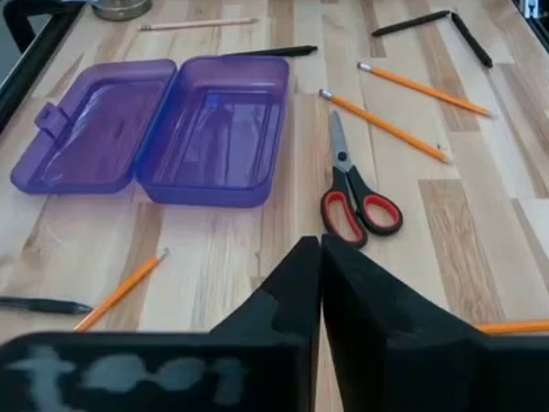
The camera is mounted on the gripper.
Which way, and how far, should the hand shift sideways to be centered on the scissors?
55 mm to the right
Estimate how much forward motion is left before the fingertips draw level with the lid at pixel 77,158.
364 mm
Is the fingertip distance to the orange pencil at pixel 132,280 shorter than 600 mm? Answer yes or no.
yes
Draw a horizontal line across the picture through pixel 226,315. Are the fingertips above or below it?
above
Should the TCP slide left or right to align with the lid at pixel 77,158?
left
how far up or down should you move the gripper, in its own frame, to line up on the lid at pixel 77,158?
85 mm down
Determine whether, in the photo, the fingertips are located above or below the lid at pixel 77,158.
below
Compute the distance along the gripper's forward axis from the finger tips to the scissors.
323 mm
